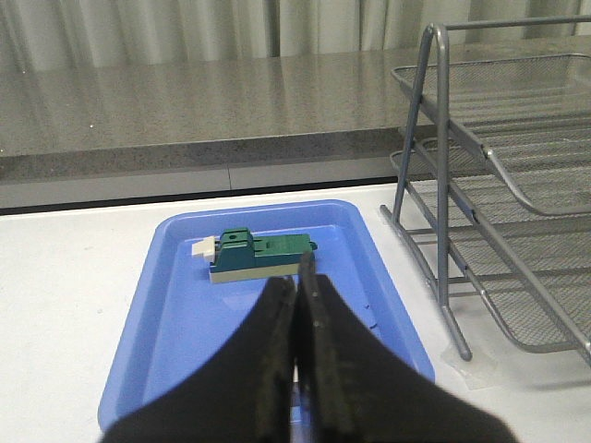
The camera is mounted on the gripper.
[request] Which one is more in the foreground, the point at (482, 51) or the point at (132, 197)?
[reply] point at (132, 197)
[request] Now find how far the point at (328, 231) is from the point at (256, 161). Report lengths in millimetres.
[reply] 170
[request] What's the z-distance of the point at (328, 231) from the camera? Report lengths in millimetres.
[reply] 607
[request] Depth-wise, which is further back, the point at (20, 149) or the point at (12, 33)?
[reply] point at (12, 33)
[request] Looking at this photo, what's the depth of the point at (256, 161)? Report lengths in millimetres.
[reply] 694
